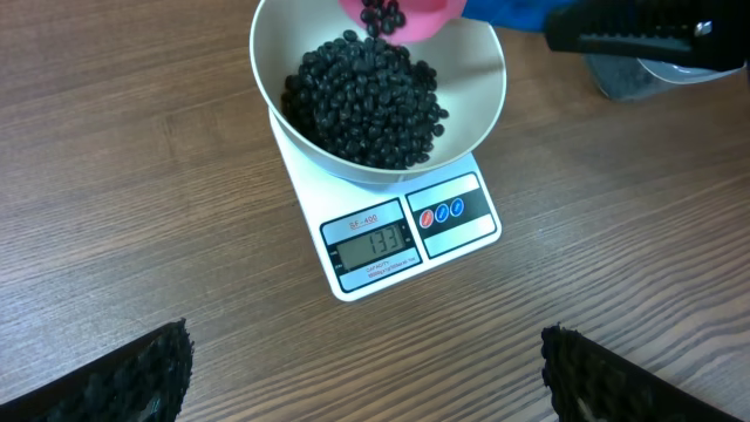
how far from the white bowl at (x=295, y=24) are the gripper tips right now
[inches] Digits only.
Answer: 9.9
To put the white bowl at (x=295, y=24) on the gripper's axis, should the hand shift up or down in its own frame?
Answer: up
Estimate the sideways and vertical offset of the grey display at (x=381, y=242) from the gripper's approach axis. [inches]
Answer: 0.2 to the right; 3.1 down
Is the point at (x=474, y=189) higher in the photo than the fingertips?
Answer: yes
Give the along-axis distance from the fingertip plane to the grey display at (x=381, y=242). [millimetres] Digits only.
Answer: 184
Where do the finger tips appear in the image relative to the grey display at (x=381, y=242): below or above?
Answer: below
